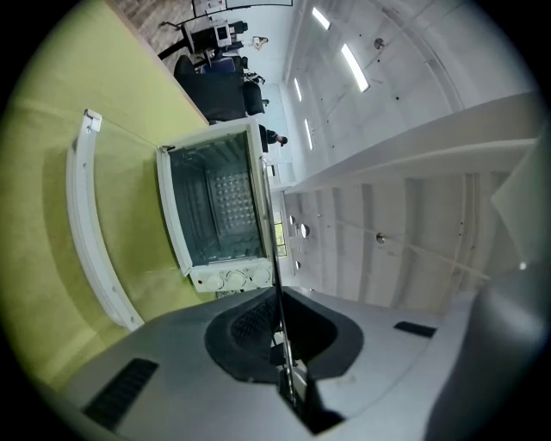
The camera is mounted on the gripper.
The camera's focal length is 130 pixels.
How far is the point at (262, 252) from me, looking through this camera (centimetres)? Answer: Approx. 34.9 centimetres
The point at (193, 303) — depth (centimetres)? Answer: Approx. 31.6 centimetres
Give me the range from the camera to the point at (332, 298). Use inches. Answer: Approx. 3.0 inches
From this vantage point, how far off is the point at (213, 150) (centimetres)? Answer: Approx. 32.3 centimetres
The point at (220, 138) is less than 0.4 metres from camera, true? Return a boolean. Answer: True
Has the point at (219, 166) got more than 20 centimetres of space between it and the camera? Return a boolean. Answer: True
